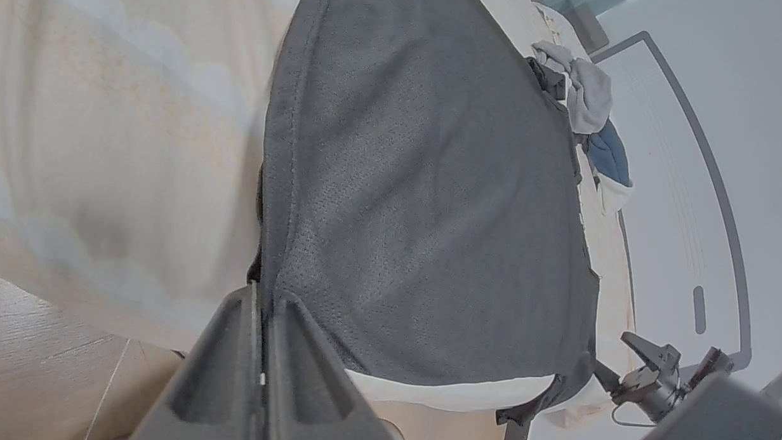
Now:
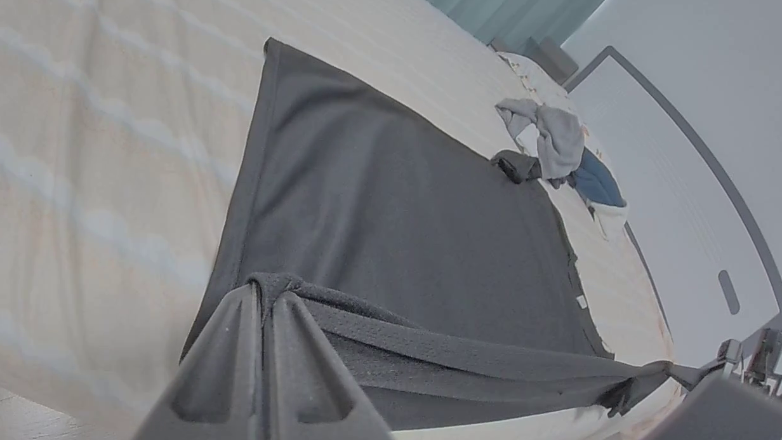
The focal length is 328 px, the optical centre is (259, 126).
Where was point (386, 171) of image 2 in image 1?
[445, 47]
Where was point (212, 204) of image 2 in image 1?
[248, 10]
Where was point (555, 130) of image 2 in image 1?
[588, 85]
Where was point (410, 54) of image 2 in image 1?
out of view
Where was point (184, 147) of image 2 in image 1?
out of view
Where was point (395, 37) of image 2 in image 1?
out of view
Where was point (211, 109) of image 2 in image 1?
out of view
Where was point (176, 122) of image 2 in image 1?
out of view
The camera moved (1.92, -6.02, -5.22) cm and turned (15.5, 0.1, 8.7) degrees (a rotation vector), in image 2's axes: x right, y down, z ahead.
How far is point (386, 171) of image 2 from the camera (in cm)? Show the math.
Match in image 1: (445, 47)
Lens distortion: too large to triangulate
Estimated depth ~ 29.2 cm
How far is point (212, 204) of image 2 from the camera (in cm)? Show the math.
Match in image 1: (248, 10)
Lens distortion: small
Without the rotation = (248, 10) rotated by (-15.5, -0.1, -8.7) degrees = (238, 106)
Disparity in y = 106 - 204 = -98 px
Pixels from centre = 106 - 126 = -20 px
Depth = (focal length * move down - pixels from centre * move ahead) / disparity = (328 * (-6.02) - (-20) * (-5.22)) / (-98) = (-1974.56 - 104.4) / (-98) = -2078.96 / (-98) = 21.2 cm
